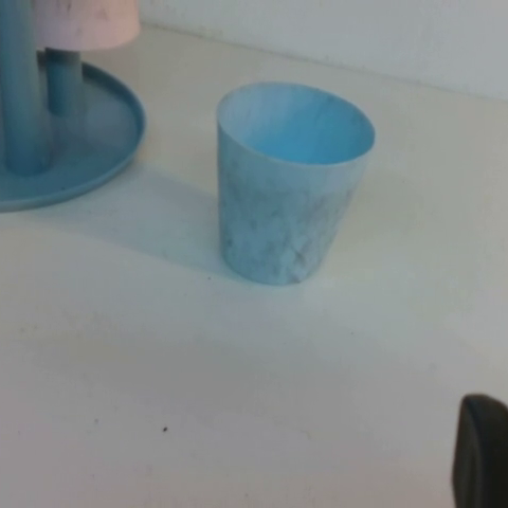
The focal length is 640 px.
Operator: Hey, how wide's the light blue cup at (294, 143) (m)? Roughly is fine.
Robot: I'd estimate 0.07m.
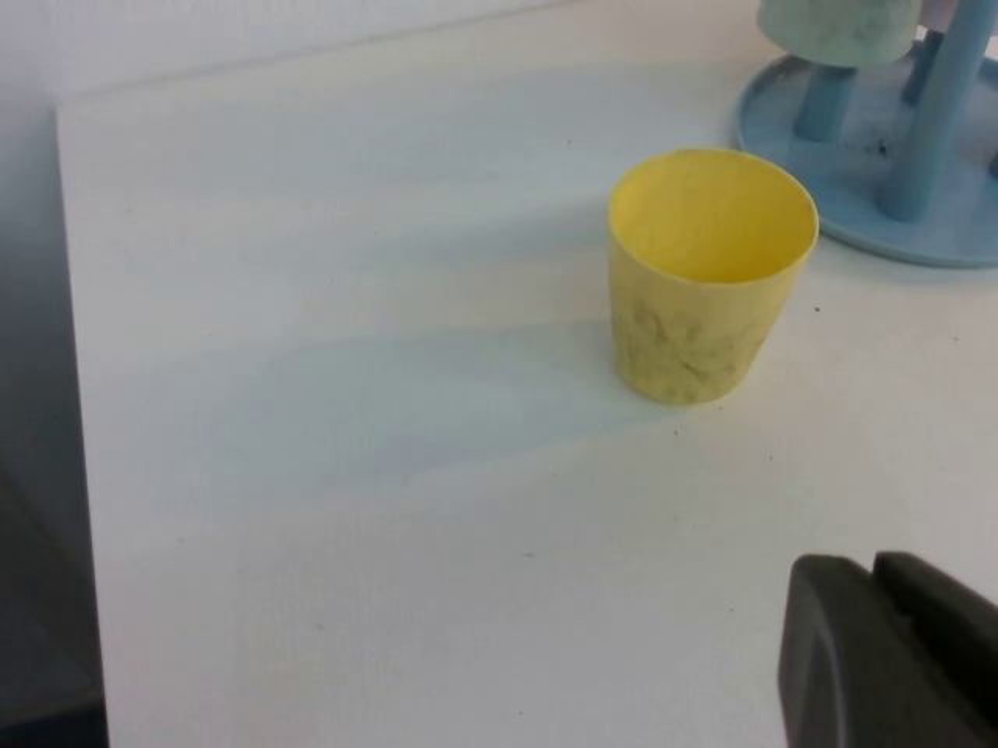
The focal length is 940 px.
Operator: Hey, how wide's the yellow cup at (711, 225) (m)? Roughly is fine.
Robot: I'd estimate 0.07m.
